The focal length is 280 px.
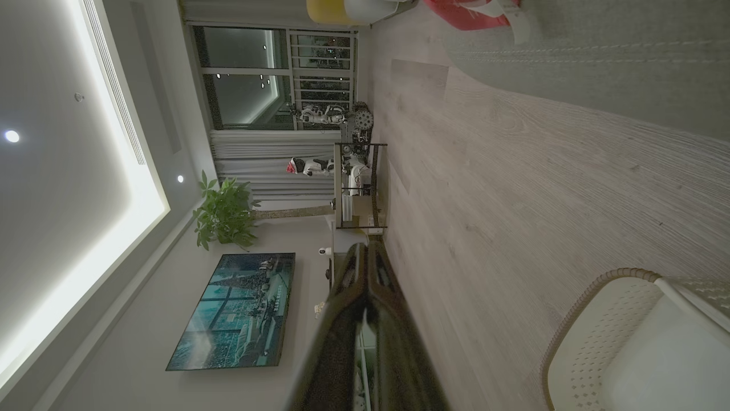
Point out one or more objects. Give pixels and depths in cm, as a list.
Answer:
- clothing (473, 17): 28.3 cm
- potted plant (225, 213): 322.6 cm
- basket (621, 342): 39.5 cm
- wall screen (234, 310): 236.4 cm

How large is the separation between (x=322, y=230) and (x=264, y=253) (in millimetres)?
651

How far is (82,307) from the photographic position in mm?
2233

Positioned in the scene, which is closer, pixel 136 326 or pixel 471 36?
pixel 471 36

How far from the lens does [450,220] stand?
117.5 cm

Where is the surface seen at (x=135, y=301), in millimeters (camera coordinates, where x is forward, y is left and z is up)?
(2552, 2097, -891)

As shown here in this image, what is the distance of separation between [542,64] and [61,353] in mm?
3262

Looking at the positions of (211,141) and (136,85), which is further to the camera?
(211,141)

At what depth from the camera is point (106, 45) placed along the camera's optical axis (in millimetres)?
2473

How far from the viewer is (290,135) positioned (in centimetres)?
364.6

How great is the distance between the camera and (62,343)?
2.033 meters

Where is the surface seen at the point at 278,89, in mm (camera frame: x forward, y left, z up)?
(3695, 1120, 1520)

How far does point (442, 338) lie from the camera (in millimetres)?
1309

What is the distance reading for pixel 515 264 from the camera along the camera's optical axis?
29.94 inches

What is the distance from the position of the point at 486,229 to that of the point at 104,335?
3.007 metres

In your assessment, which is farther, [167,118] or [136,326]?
[167,118]

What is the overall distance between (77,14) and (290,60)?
197.6 centimetres

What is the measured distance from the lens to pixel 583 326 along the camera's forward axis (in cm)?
39.9
